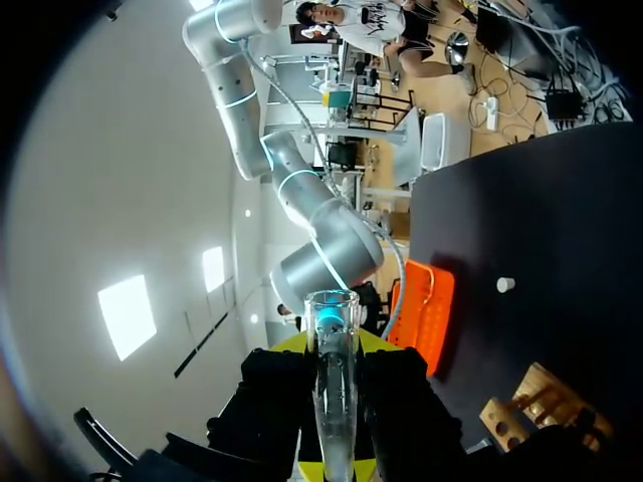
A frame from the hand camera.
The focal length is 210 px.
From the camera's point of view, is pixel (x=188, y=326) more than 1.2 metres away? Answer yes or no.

yes

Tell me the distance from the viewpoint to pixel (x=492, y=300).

approximately 0.3 metres

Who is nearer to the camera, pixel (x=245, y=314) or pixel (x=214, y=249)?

pixel (x=214, y=249)

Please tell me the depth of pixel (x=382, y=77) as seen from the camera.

approximately 2.5 metres

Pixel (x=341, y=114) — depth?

approximately 4.0 metres

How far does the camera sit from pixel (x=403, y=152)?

approximately 2.1 metres

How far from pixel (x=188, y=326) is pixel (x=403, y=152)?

approximately 3.3 metres

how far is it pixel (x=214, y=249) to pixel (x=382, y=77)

approximately 3.7 metres

